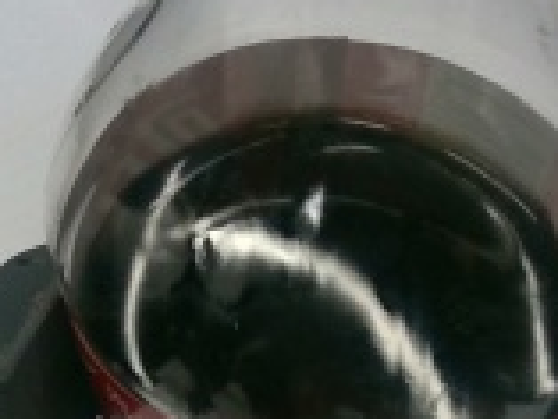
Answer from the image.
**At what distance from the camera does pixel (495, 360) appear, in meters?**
roughly 0.067 m

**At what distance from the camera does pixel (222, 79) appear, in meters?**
roughly 0.067 m

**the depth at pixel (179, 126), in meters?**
roughly 0.069 m

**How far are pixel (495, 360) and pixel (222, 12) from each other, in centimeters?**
roughly 3.8 cm

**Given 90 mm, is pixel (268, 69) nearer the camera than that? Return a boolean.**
true

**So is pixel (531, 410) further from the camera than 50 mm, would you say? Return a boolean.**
true

